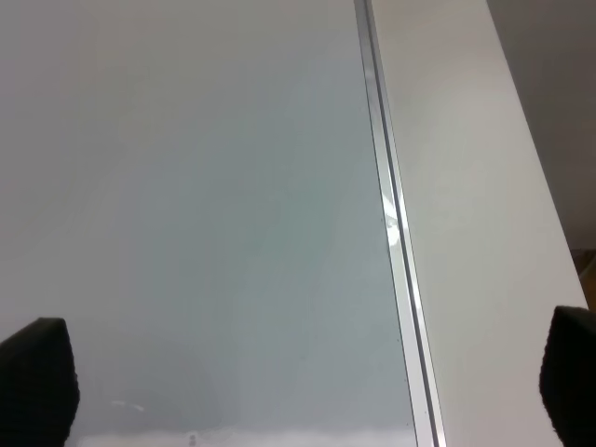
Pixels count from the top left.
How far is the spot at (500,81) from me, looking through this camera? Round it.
It's 0.56m away.

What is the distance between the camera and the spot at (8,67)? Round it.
It's 0.50m away.

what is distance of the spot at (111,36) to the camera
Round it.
0.54m.

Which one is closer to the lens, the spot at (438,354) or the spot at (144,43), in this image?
The nearer one is the spot at (438,354).

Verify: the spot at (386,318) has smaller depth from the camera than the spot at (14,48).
yes

